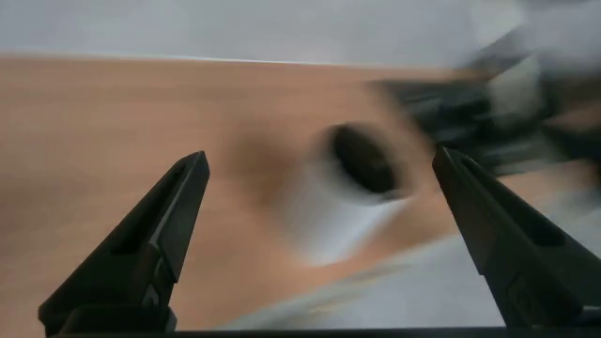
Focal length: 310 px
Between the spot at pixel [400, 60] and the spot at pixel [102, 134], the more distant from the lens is the spot at pixel [400, 60].
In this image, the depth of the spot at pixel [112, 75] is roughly 610 mm.
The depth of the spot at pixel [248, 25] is 718 mm.
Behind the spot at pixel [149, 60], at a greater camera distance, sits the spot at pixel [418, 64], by 468 mm.
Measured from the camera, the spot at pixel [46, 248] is 399 mm away.
